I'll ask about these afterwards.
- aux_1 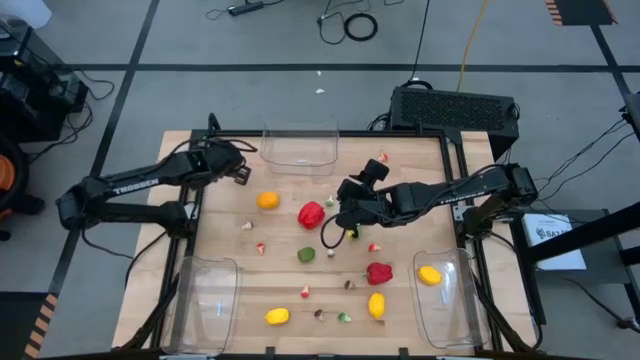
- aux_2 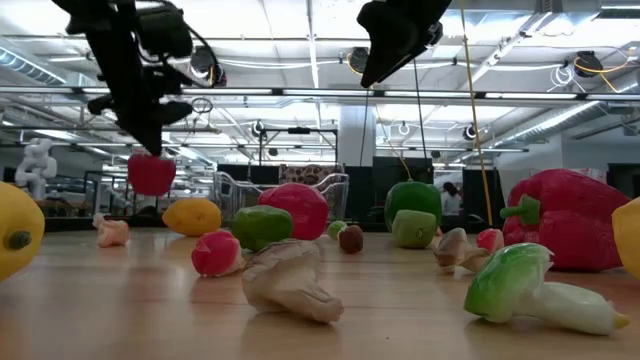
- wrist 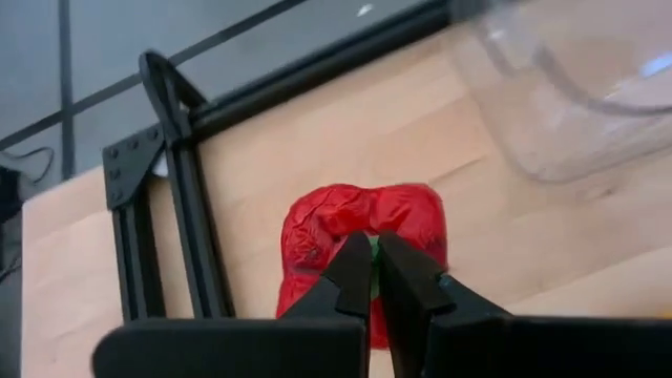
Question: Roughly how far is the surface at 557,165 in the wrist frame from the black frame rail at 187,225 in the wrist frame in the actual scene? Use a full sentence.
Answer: Measured point to point, the surface at 557,165 in the wrist frame and the black frame rail at 187,225 in the wrist frame are 26.6 cm apart.

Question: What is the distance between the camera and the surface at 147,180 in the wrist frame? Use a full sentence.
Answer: The distance from the camera to the surface at 147,180 in the wrist frame comes out to 30.0 cm.

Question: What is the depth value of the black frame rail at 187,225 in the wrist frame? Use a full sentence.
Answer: The estimated depth of the black frame rail at 187,225 in the wrist frame from the camera is 25.7 cm.

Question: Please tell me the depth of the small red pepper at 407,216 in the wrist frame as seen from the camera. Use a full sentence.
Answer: In camera coordinates, the small red pepper at 407,216 in the wrist frame has a depth of 11.9 cm.

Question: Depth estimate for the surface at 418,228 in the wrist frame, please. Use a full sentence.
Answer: Seen from the camera, the surface at 418,228 in the wrist frame lies at a depth of 11.7 cm.

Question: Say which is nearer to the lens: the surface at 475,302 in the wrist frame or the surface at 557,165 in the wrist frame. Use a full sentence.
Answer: Weighing the surface at 475,302 in the wrist frame against the surface at 557,165 in the wrist frame for camera distance, the nearer is the surface at 475,302 in the wrist frame.

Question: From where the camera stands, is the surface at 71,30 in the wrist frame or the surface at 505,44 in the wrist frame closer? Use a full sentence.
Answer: From the camera's viewpoint, the closer of the surface at 71,30 in the wrist frame and the surface at 505,44 in the wrist frame is the surface at 505,44 in the wrist frame.

